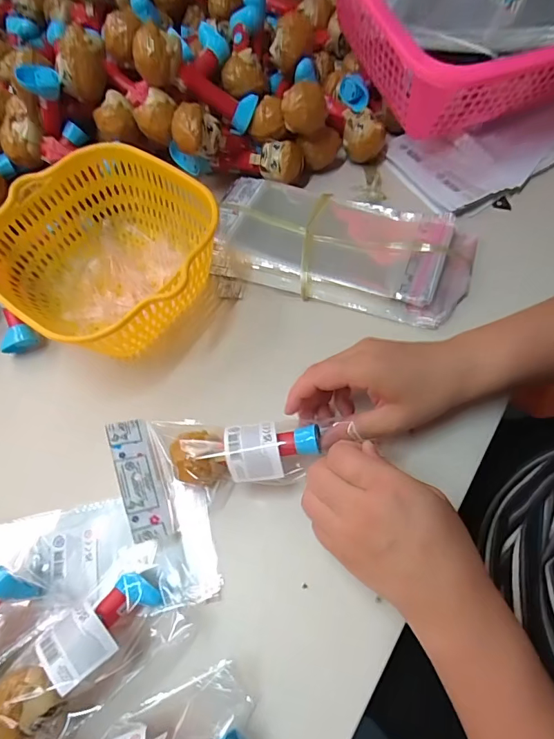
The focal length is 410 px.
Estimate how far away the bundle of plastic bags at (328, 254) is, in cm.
41.4
